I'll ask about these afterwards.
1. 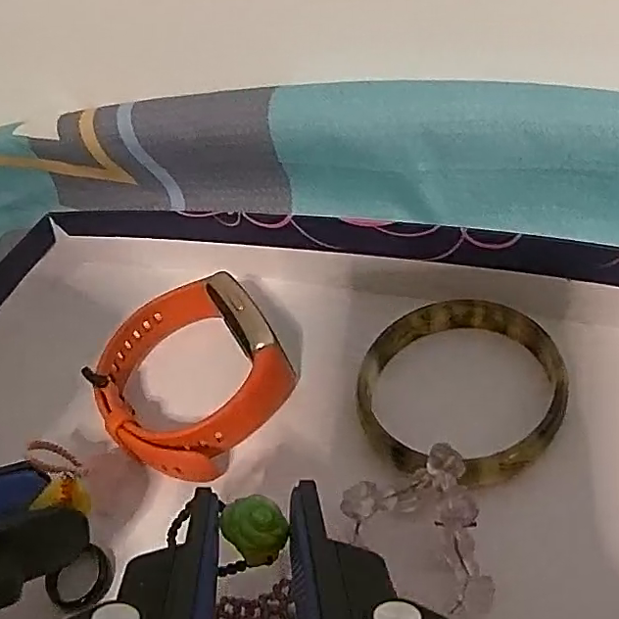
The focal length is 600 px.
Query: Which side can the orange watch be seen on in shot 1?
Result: Left.
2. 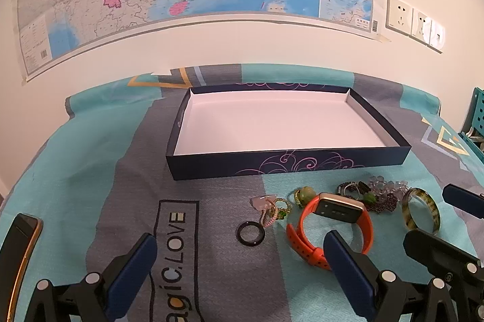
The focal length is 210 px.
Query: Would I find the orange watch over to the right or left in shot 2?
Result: Right.
